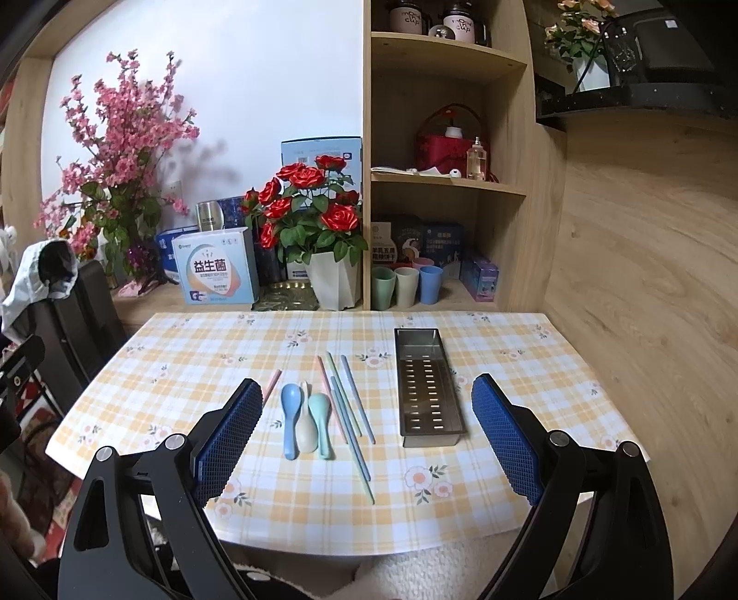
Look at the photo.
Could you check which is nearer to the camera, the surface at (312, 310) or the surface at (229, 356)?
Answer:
the surface at (229, 356)
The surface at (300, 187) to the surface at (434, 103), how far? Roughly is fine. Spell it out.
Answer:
sixty-one centimetres
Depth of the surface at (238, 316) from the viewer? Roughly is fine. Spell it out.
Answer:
seventy-three centimetres
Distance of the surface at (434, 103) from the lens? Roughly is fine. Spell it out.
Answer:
seventy-seven centimetres
